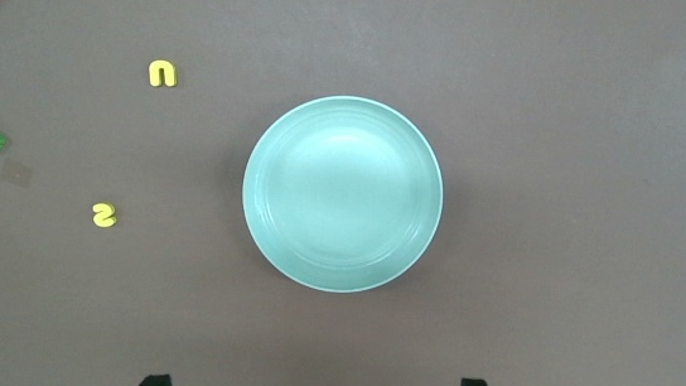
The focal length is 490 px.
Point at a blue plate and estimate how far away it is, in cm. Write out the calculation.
Position in the image: (343, 182)
Edges: (244, 194), (441, 194)
Apparent span = 441 - 244 = 197 px
Real span: about 19.6 cm
Distance = focal length * real span / apparent span = 490 * 19.6 / 197 = 48.8 cm
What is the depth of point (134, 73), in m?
0.477
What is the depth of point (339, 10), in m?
0.468
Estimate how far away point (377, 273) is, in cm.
51.0
